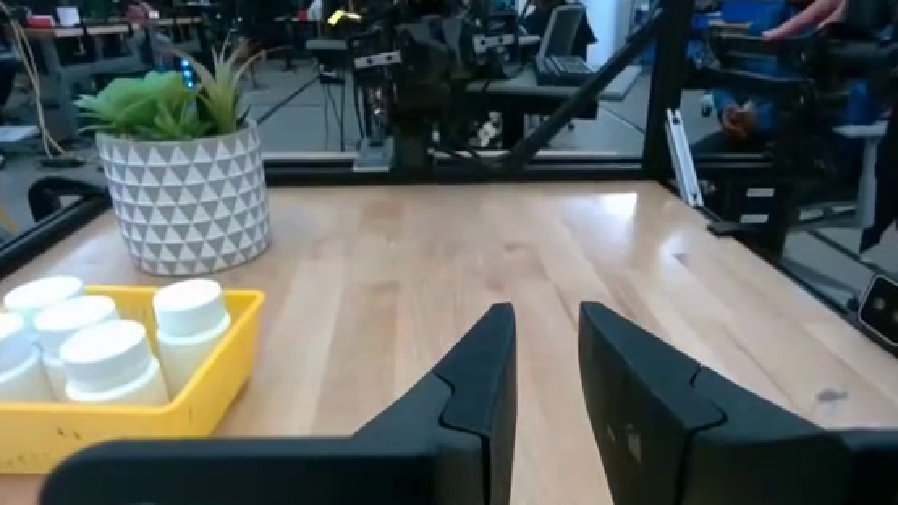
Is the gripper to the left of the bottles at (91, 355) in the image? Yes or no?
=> no
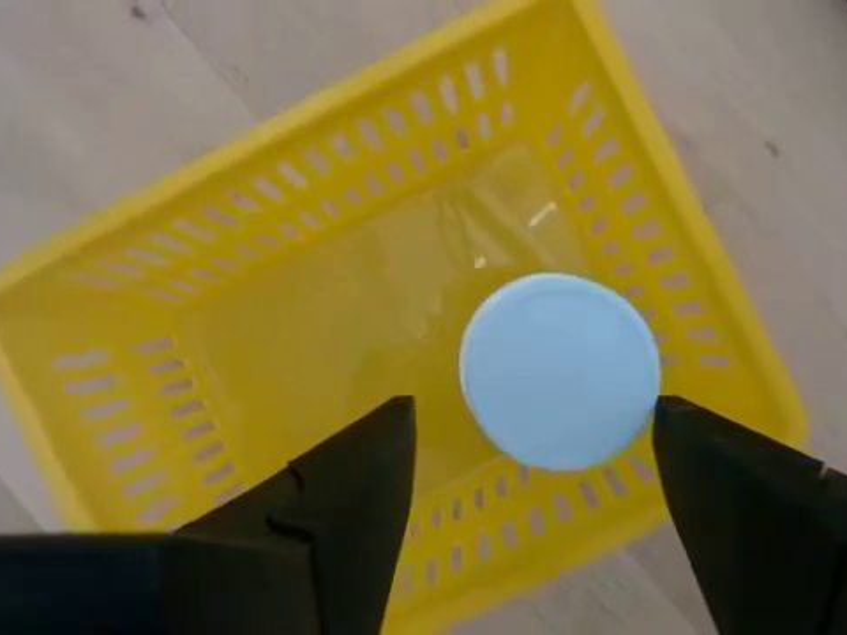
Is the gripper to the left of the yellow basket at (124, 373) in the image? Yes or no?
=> no
